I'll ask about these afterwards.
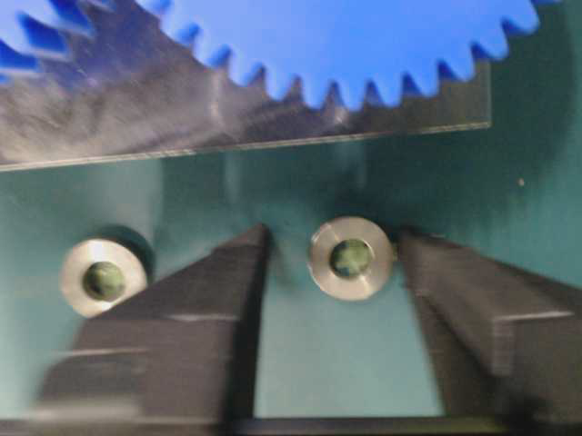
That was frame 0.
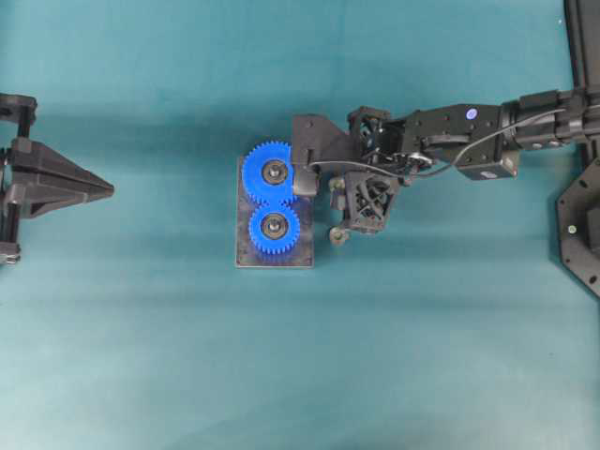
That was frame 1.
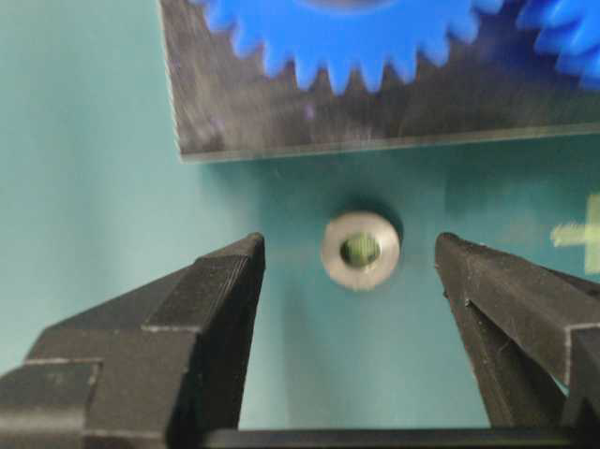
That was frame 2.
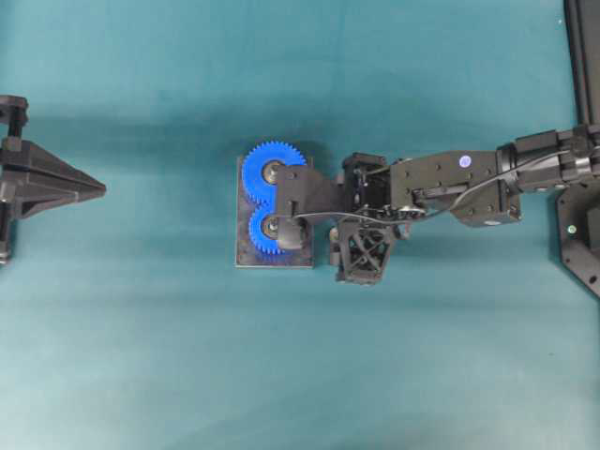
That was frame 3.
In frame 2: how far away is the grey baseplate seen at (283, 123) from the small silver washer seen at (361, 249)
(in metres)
0.051m

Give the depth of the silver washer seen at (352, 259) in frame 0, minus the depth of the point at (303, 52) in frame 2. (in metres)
0.062m

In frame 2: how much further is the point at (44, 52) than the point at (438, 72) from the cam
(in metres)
0.023m

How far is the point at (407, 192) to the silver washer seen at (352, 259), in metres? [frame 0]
0.025m

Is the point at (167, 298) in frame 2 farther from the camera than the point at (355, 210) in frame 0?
no

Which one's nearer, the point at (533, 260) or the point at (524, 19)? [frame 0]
the point at (524, 19)

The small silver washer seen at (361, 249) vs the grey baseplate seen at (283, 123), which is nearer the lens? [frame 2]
the grey baseplate

